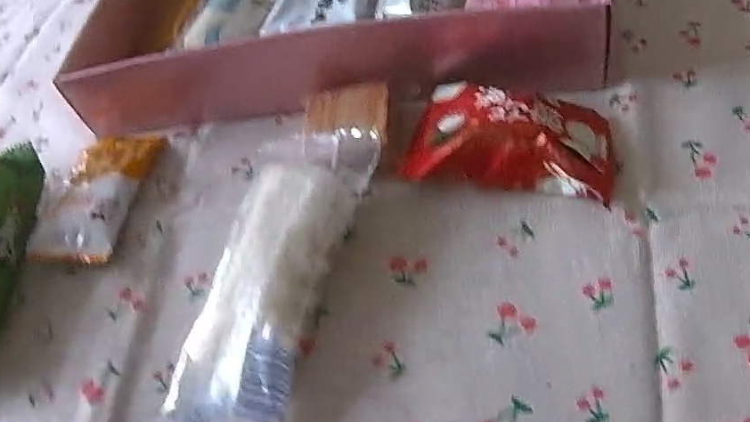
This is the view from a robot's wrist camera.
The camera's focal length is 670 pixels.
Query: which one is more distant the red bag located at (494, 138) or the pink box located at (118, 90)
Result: The pink box is further away.
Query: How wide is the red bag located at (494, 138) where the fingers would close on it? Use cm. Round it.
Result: It's about 3 cm across.
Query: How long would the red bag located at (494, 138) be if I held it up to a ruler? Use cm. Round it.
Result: 7 cm end to end.
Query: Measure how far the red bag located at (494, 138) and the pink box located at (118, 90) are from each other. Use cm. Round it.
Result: Close to 17 cm.
